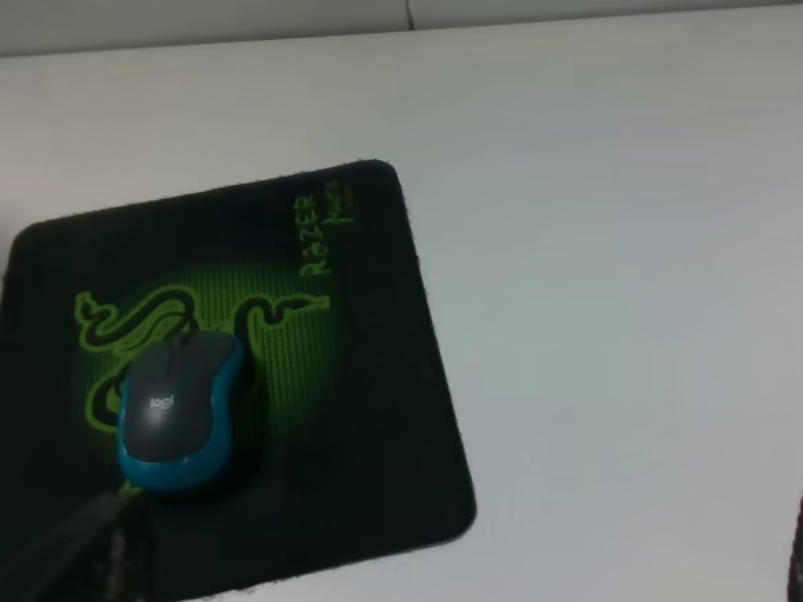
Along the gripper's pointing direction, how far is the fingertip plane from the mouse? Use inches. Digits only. 10.4
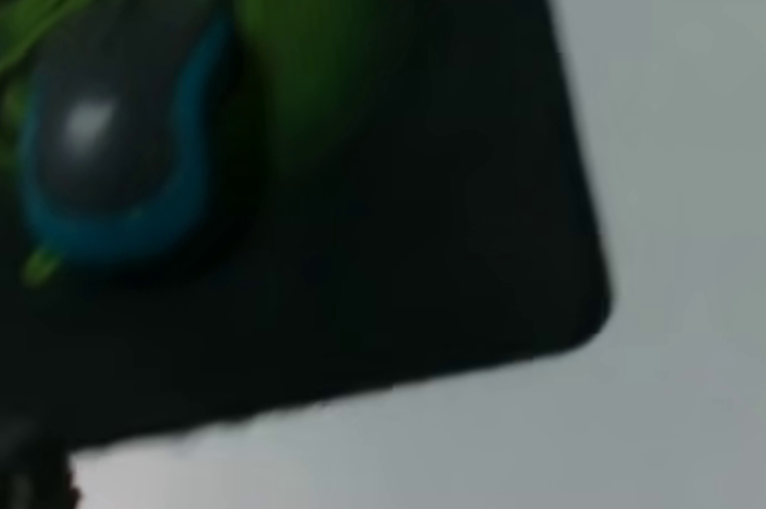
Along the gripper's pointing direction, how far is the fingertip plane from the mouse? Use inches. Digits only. 9.7
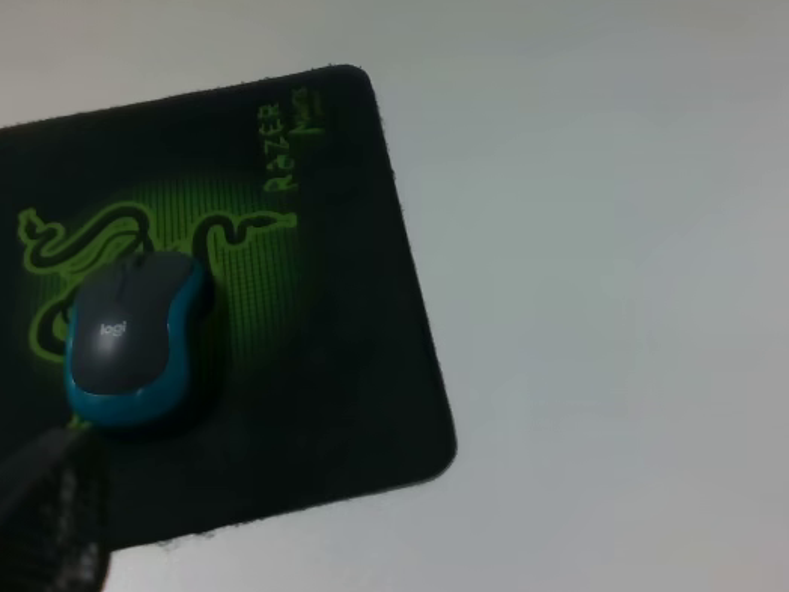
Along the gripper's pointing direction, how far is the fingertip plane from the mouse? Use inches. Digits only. 10.4
